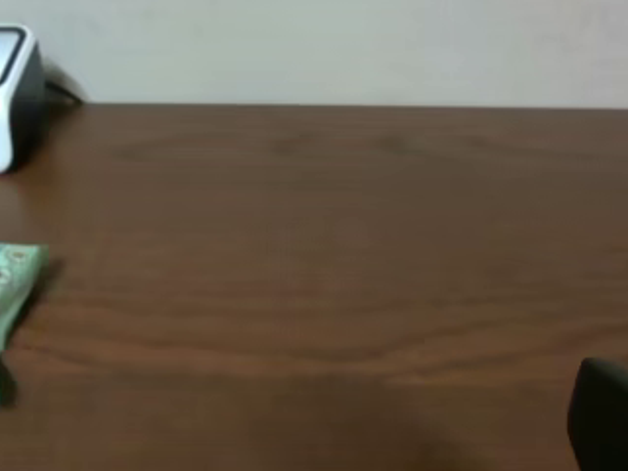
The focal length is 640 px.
- viewer distance to the point at (171, 194): 45 centimeters
- closest to lens, the point at (65, 296) or the point at (196, 57): The point at (65, 296)
- the point at (278, 24) vs the point at (517, 272) farther: The point at (278, 24)
- more remote of the point at (335, 18) and the point at (486, 436): The point at (335, 18)
- the point at (196, 57) to the point at (171, 194) dist: 17 centimeters
- distance between the point at (486, 436) and the point at (278, 24): 39 centimeters
